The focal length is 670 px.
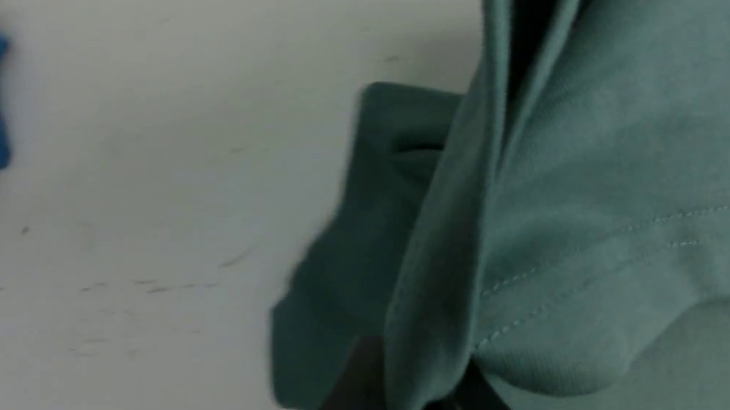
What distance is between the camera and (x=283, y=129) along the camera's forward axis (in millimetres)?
404

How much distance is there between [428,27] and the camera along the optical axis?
37.7cm

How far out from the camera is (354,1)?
0.397 m

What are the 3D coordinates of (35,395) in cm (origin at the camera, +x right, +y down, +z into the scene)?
(-22.3, 12.9, 45.9)

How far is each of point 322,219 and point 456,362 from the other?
0.933 feet

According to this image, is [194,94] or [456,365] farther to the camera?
[194,94]

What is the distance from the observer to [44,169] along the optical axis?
471mm

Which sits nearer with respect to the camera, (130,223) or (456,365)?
(456,365)

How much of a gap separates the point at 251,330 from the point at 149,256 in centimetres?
8.7

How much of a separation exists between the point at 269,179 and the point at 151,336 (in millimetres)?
126

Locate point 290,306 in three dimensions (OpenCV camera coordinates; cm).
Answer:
(-4.2, 5.8, 38.1)

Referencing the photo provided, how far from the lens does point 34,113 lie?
0.481m

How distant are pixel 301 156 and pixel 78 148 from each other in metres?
0.170

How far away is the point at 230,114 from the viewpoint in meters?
0.420

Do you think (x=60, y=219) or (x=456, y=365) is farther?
(x=60, y=219)

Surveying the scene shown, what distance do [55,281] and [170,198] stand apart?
106 mm

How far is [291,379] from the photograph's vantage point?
1.236 ft

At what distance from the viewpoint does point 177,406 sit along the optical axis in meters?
0.411

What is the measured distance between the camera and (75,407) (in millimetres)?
443

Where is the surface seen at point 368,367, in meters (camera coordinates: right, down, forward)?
(0.001, 0.025, 0.101)

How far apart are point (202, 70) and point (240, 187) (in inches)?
3.27
